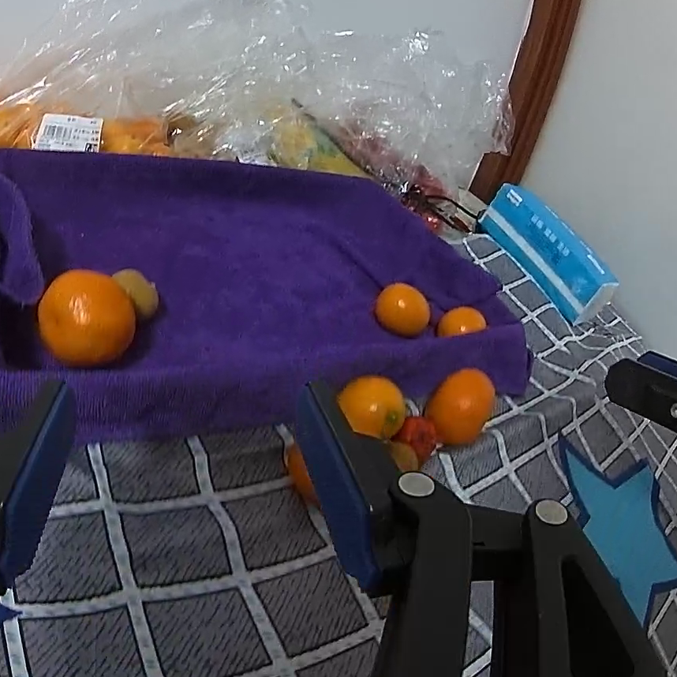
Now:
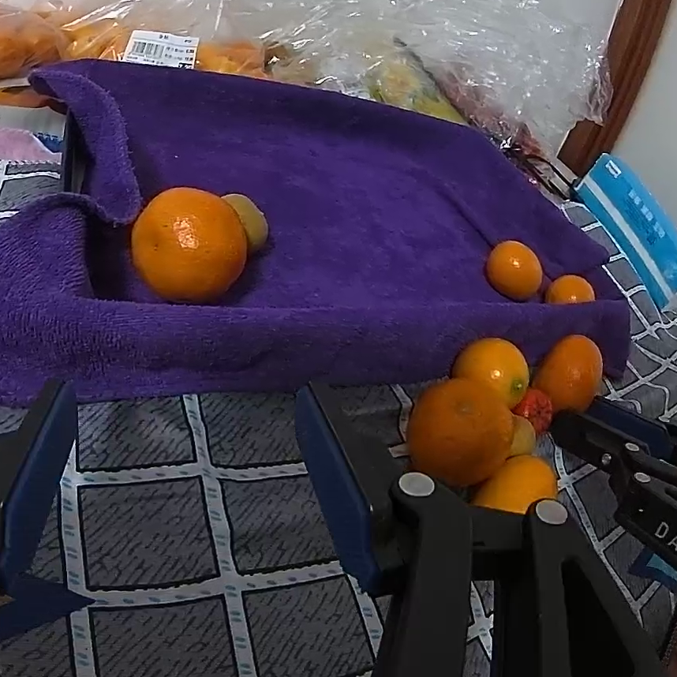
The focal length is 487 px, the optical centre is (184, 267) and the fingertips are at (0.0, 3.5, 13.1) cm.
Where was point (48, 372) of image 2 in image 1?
out of view
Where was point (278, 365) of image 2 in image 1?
[165, 417]
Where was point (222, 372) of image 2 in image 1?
[119, 424]
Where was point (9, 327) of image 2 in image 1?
out of view
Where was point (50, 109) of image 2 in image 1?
out of view
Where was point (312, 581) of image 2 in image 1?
[206, 592]
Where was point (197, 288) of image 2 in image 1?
[91, 357]
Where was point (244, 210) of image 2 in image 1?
[133, 285]
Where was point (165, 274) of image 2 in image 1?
[64, 346]
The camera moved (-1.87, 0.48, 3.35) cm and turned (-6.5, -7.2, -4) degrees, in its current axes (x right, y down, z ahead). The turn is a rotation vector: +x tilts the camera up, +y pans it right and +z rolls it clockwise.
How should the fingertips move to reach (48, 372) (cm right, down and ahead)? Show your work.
In image 1: out of view, so can't triangulate
Depth by eye ≈ 14.0 cm
Right of the camera ≈ -4.1 cm
Down from the camera ≈ 3.2 cm
From the fingertips = (right, down, depth) − fingertips = (-4.1, 3.2, 14.0) − (0.0, 3.5, 13.1) = (-4.1, -0.3, 0.9) cm
If I closed now, would that point be between the fingertips? maybe
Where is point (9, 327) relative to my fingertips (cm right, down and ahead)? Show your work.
In image 1: out of view, so can't triangulate
Depth by eye ≈ 13.3 cm
Right of the camera ≈ -5.0 cm
Down from the camera ≈ 1.7 cm
From the fingertips = (right, down, depth) − fingertips = (-5.0, 1.7, 13.3) − (0.0, 3.5, 13.1) = (-5.0, -1.8, 0.2) cm
If I closed now, would that point be between the fingertips? no
